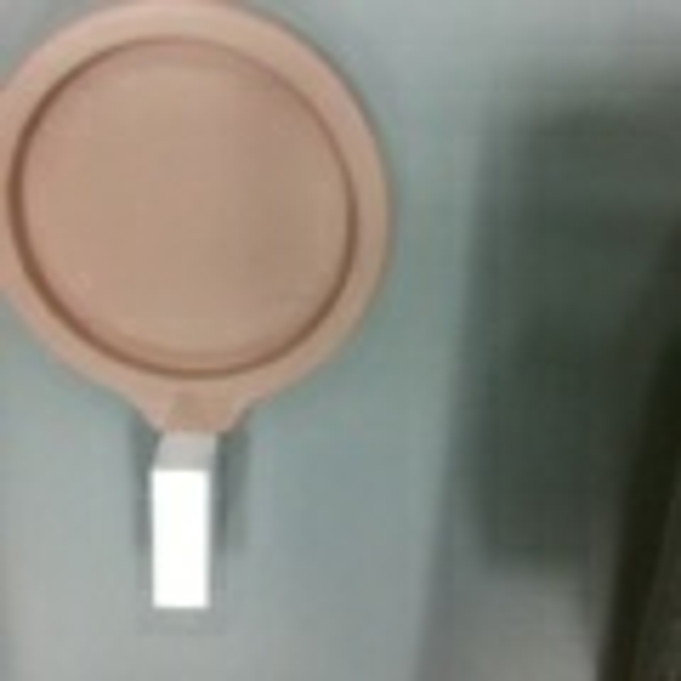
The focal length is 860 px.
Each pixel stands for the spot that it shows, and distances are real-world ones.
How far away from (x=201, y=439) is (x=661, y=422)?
176mm

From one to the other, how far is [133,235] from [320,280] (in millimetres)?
67

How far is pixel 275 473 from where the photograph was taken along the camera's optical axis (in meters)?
0.339

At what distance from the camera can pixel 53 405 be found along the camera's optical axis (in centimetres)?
32.5

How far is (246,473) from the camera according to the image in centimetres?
33.9

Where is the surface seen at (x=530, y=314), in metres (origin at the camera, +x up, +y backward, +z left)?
(0.019, -0.316, -0.060)

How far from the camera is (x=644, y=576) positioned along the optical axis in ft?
1.198

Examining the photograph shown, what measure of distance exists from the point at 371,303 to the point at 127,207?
0.091 m

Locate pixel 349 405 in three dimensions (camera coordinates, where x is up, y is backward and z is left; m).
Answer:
(-0.015, -0.329, 0.007)

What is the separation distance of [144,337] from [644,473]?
202 mm

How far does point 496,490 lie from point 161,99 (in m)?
0.192

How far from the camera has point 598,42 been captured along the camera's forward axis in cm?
28.0

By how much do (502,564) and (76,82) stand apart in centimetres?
24.3

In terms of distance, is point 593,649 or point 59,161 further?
point 593,649

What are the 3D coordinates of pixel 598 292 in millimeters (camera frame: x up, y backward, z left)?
(27, -314, -84)

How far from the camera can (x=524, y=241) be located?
1.001ft

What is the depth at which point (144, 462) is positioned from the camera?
336 mm

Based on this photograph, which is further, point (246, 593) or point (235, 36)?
point (246, 593)

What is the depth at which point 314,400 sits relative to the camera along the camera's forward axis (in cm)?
32.7

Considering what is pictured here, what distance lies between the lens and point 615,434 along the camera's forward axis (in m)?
0.338

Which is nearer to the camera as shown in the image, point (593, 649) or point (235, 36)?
point (235, 36)
